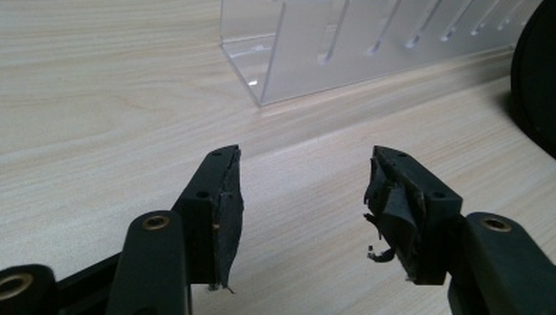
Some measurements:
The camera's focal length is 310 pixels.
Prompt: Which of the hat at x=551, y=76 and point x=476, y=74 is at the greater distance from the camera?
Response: Point x=476, y=74.

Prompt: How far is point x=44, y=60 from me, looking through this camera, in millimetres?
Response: 178 millimetres.

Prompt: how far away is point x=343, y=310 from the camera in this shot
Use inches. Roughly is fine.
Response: 5 inches.

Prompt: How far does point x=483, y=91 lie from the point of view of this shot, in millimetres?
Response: 257 millimetres.

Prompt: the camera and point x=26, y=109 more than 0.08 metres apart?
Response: Yes.

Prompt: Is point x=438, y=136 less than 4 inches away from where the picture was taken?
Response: No.

